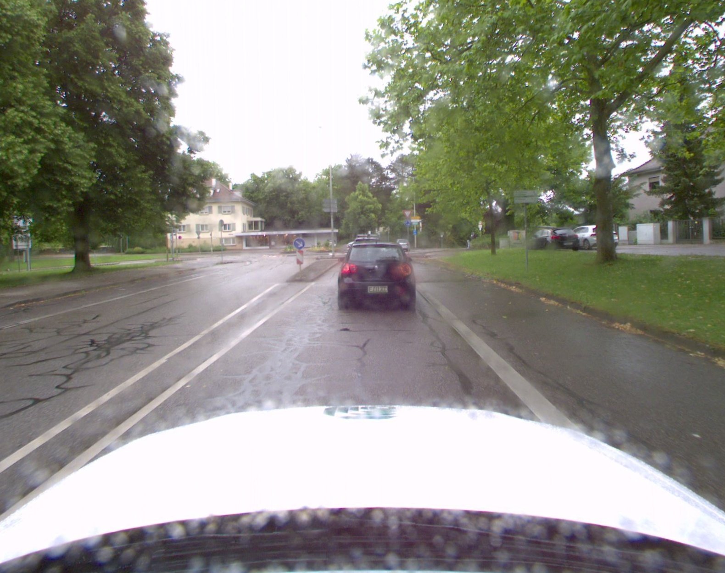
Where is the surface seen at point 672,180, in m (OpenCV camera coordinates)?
(22.95, -7.84, 32.82)

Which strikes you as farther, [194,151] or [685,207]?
[685,207]

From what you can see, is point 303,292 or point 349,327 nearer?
point 349,327

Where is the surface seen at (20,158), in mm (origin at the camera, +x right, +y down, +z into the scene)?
(-11191, -4126, 13949)

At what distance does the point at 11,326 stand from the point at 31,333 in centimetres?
137

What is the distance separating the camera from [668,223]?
34.1 m

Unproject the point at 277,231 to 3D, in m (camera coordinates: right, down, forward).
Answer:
(-15.19, -9.86, 78.93)

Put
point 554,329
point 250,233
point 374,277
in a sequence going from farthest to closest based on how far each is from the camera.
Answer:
point 250,233, point 374,277, point 554,329

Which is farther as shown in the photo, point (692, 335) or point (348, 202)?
point (348, 202)

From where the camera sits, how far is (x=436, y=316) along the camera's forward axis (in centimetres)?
883

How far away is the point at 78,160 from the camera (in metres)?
17.3

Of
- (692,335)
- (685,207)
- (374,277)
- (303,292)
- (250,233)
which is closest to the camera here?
(692,335)

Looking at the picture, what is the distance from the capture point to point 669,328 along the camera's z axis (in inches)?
274

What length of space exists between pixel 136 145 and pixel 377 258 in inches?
815

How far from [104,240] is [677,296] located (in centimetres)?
2594

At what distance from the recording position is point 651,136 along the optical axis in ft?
65.1

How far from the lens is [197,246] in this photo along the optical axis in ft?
252

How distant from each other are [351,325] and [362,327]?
318 mm

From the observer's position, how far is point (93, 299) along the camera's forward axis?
13823 mm

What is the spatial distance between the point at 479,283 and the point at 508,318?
6.40m

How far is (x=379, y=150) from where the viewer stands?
1301 centimetres

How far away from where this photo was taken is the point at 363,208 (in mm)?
73600

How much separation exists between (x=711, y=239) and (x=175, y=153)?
107 ft
